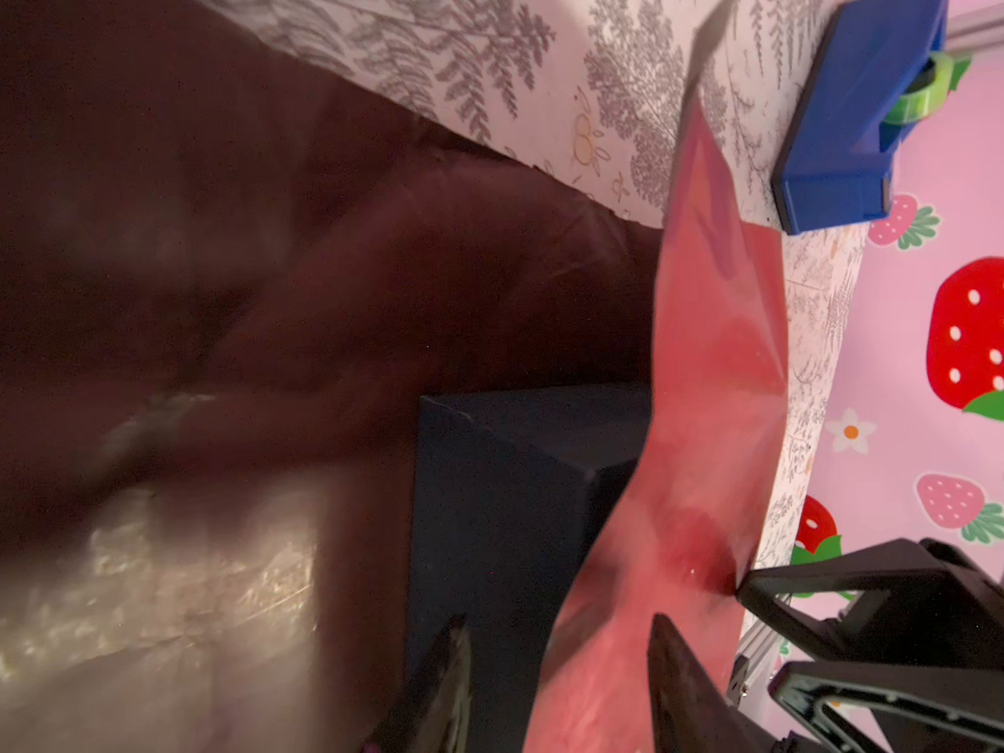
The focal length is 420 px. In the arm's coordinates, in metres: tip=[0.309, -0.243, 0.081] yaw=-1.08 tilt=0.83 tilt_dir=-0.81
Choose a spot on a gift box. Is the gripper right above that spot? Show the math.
Gift box: pixel (516, 496)
Going straight down, the gripper lands at: (557, 639)
Error right in the image ≈ 0.007 m (as if seen from straight overhead; perspective puts the point's pixel left of the landing spot)
Error up in the image ≈ 0.022 m
Image right, in the arm's axes = (cos(yaw), sin(yaw)) = (cos(-1.08), sin(-1.08)) = (0.471, -0.882)
Image up, in the arm's axes = (-sin(yaw), cos(yaw)) = (0.882, 0.471)
Move = error right × image right + error up × image up = 0.007 × (0.471, -0.882) + 0.022 × (0.882, 0.471) = (0.023, 0.004) m
New position = tip + move = (0.309, -0.243) + (0.023, 0.004) = (0.332, -0.239) m
Distance to move = √(0.023² + 0.004²) = 0.023 m
Lined up (within 0.02 m)? 0.023 ≥ 0.02, so no
